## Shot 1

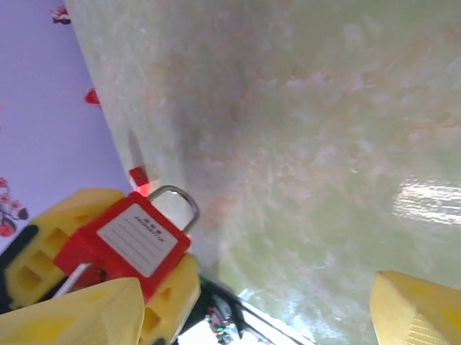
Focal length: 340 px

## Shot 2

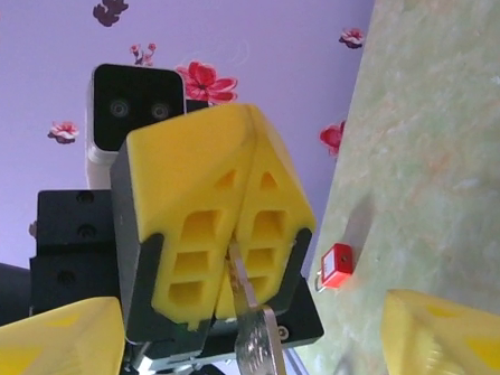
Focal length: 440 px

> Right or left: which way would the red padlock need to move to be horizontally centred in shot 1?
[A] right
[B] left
[A]
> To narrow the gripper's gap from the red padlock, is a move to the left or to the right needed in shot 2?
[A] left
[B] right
[B]
